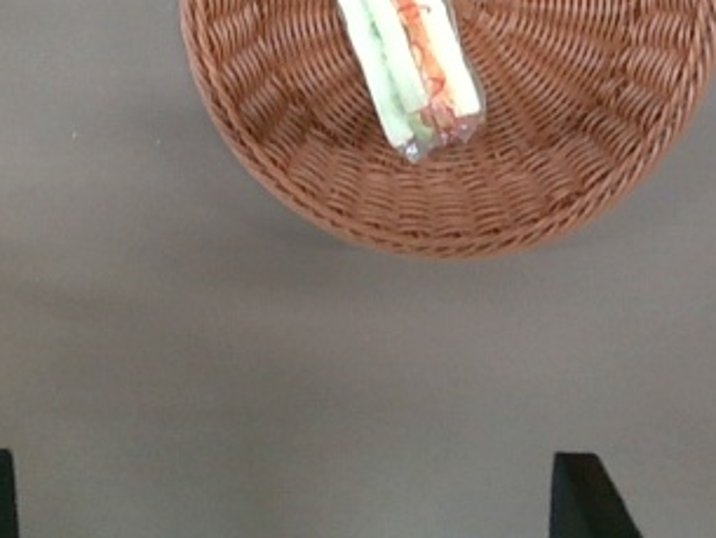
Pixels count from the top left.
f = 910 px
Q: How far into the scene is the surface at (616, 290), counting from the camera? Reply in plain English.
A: It's 0.597 m away.
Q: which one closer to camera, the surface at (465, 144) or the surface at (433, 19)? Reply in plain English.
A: The surface at (433, 19) is nearer.
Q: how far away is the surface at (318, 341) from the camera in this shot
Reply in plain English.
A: 0.620 m, roughly.
